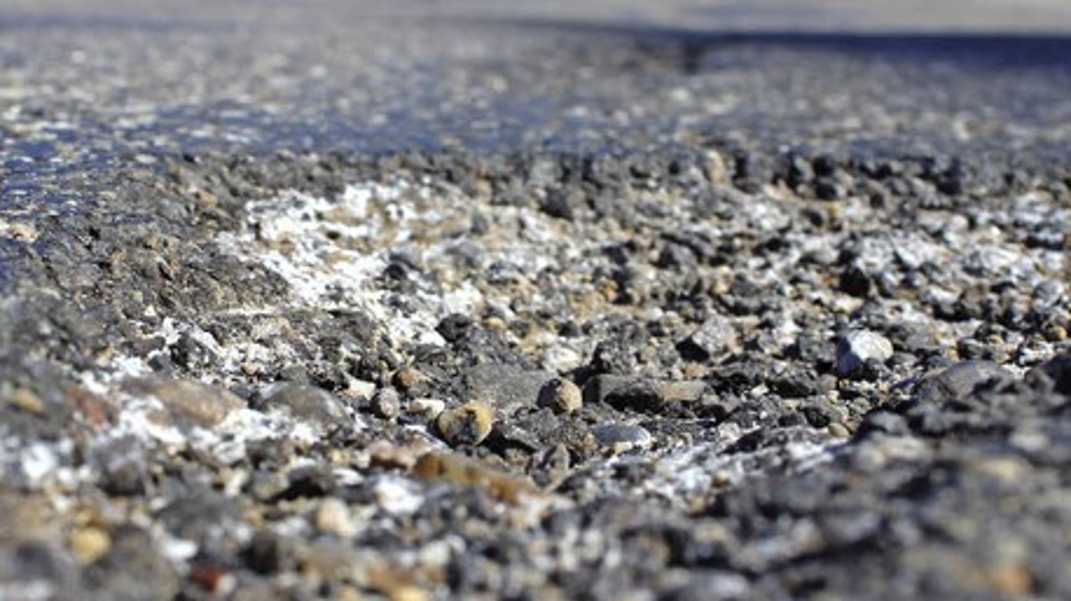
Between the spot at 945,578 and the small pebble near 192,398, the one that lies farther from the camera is the small pebble near 192,398.
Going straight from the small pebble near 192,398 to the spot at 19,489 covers 2 inches.
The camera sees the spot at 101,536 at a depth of 13 inches.
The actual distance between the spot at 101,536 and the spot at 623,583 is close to 4 inches.
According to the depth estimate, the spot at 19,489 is 13 inches from the camera.
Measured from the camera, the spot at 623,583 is 13 inches away.
